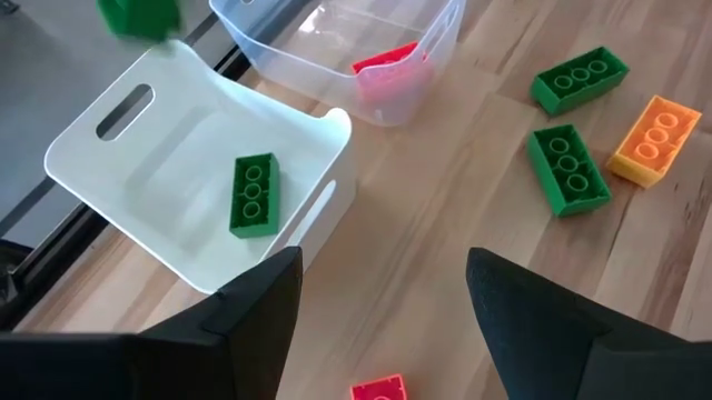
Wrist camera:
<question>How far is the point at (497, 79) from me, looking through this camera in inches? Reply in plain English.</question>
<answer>12.8 inches.</answer>
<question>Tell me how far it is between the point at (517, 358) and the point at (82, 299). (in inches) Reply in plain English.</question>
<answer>Roughly 13.3 inches.</answer>
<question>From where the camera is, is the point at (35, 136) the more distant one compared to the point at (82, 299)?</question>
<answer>yes</answer>
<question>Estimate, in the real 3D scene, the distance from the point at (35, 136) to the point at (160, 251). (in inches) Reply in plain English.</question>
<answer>Estimated: 76.2 inches.</answer>
